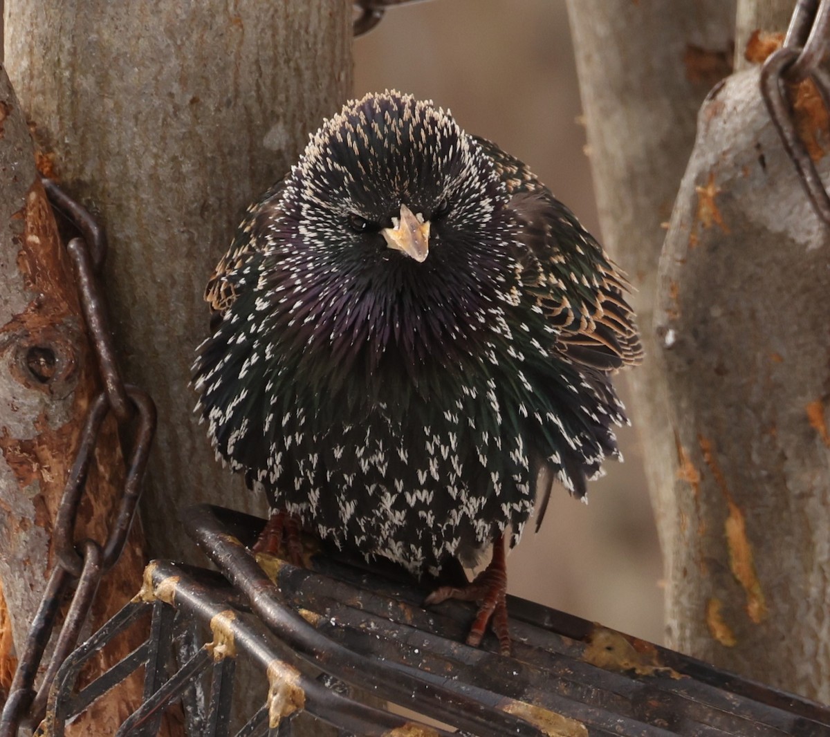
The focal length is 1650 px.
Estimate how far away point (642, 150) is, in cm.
53.2
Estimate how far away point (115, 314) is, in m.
0.430
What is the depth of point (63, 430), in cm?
40.2
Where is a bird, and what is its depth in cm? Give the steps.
Location: (412, 348)
Edges: (366, 95), (470, 642)
Apparent size = √((470 − 366)² + (642 − 95)²) = 557 px
Physical size ≈ 13.8 cm
Distance from the camera = focal length × physical size ÷ apparent size = 1650 × 13.8 ÷ 557 = 40.9 cm
